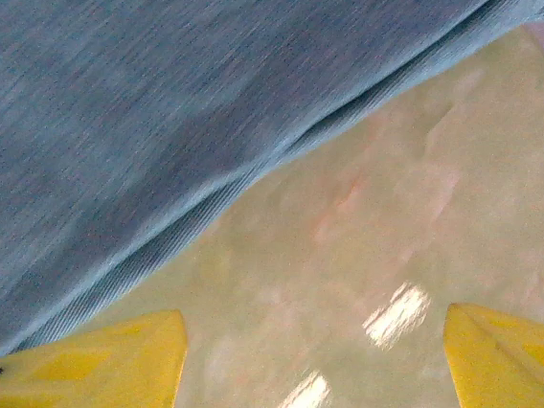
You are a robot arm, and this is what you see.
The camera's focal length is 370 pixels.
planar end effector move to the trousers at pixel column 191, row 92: Left by 48 mm and up by 42 mm.
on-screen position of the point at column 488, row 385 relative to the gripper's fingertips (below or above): Below.
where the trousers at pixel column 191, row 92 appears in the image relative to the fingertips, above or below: Above.
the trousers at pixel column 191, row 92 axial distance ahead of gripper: 77 mm.
